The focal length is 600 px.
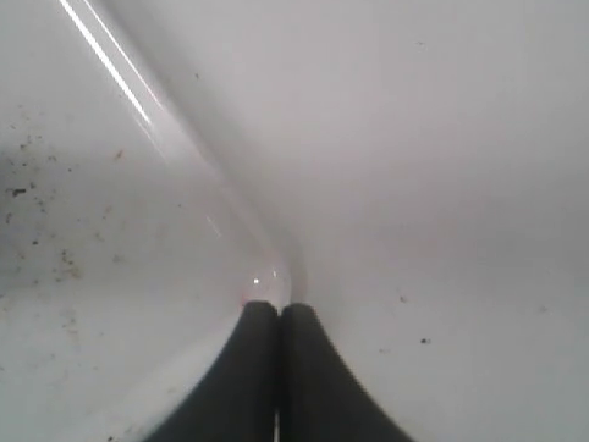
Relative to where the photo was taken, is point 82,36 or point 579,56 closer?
point 82,36

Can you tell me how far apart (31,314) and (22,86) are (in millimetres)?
104

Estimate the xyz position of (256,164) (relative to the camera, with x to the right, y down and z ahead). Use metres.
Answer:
(-0.018, -0.026, 0.273)

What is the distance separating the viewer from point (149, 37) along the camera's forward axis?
0.284m

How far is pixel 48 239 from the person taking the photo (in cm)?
25.4

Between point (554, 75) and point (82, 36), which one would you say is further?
point (554, 75)

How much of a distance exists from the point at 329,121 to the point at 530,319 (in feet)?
0.409

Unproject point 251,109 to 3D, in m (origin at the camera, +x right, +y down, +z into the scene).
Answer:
(-0.020, -0.053, 0.280)

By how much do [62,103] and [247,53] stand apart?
0.089 metres

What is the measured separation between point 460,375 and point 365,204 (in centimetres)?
8.2

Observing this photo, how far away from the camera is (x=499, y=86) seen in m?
0.296

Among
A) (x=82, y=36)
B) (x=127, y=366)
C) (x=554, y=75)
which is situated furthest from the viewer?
(x=554, y=75)

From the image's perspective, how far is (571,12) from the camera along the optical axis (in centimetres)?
31.1

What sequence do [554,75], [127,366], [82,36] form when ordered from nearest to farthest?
[127,366] → [82,36] → [554,75]

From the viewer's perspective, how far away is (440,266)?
27.0cm

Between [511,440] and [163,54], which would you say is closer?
[511,440]

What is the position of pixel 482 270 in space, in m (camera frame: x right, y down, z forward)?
(0.083, 0.022, 0.271)

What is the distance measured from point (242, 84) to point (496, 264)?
0.467 feet

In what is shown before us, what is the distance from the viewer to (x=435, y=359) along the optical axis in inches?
10.19

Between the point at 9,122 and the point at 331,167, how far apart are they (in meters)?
0.146

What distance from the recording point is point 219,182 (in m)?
0.263

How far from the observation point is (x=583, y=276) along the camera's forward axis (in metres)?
0.275

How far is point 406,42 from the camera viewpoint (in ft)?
0.976
